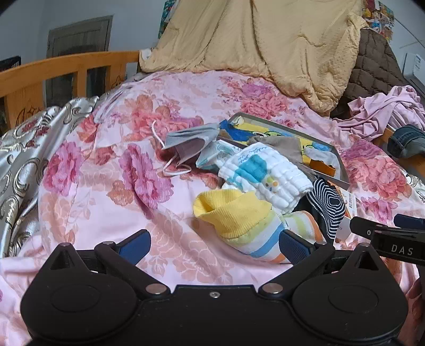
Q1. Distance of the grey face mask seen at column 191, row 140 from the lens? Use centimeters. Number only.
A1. 30.5

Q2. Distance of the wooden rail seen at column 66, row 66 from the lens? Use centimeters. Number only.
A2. 36.2

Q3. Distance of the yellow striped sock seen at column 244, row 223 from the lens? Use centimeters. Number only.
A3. 20.2

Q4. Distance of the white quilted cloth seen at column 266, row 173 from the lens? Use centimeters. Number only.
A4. 27.7

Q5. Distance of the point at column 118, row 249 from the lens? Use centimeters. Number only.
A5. 9.4

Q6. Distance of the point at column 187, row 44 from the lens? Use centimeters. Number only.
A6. 97.2

